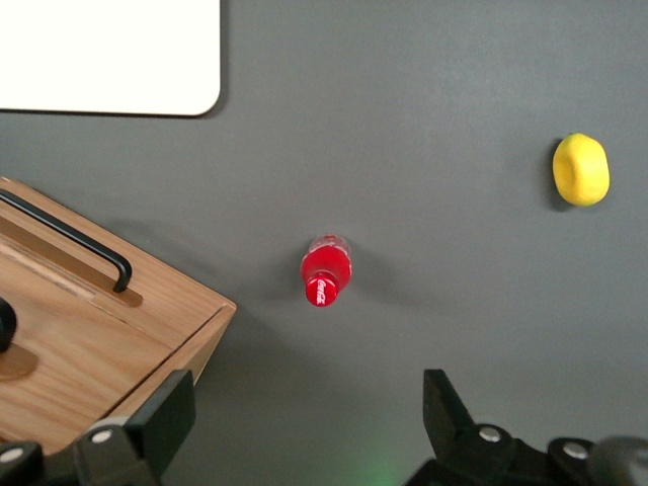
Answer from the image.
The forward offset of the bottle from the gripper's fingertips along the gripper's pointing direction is 225 mm.
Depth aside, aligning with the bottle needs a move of 7 mm right and 8 mm up.
